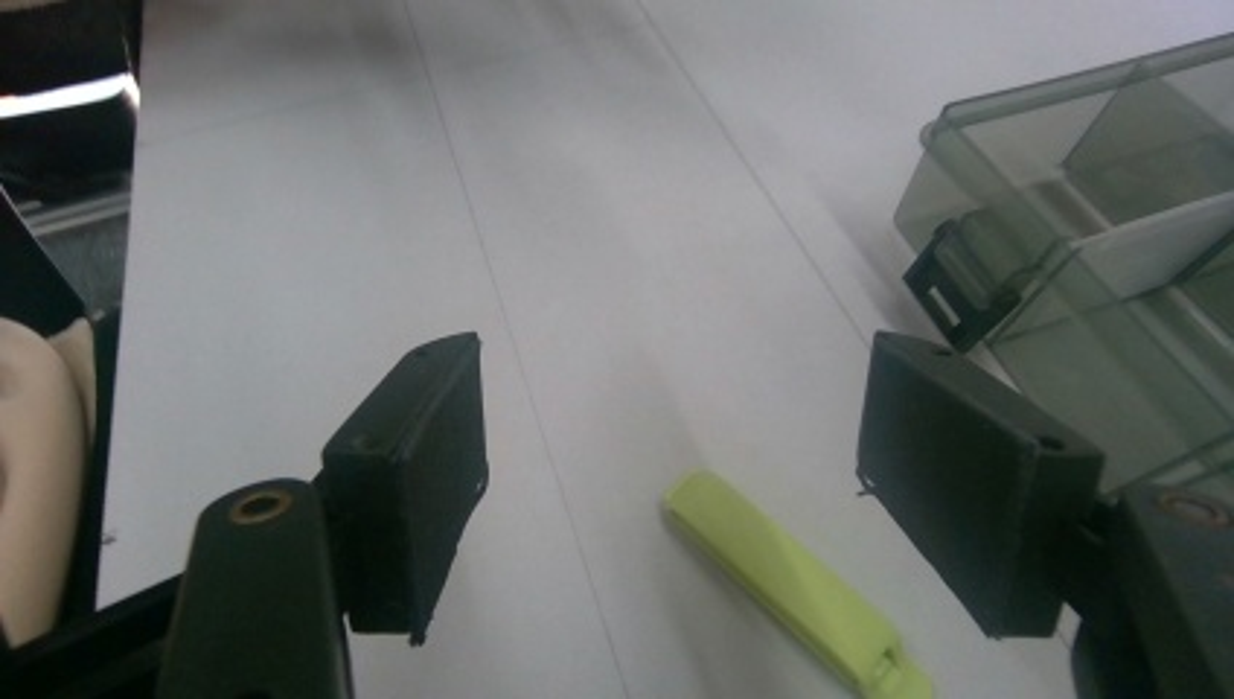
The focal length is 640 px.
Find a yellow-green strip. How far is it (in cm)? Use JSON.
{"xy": [787, 578], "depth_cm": 13.3}
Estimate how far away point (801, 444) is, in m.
0.160
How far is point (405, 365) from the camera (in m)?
0.087
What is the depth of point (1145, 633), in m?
0.053
